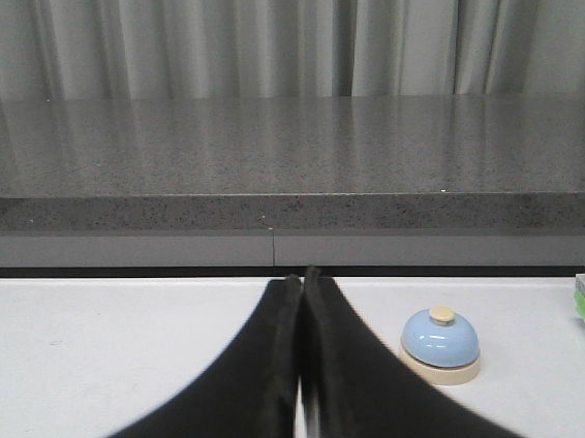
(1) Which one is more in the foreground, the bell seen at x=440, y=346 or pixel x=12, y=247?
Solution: The bell seen at x=440, y=346
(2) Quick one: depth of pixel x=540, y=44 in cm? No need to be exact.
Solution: About 108 cm
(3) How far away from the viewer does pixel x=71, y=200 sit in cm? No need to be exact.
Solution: About 53 cm
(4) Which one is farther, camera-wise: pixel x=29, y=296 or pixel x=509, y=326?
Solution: Pixel x=29, y=296
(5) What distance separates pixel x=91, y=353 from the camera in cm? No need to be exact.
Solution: About 45 cm
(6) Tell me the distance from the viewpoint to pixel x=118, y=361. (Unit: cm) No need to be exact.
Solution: About 44 cm
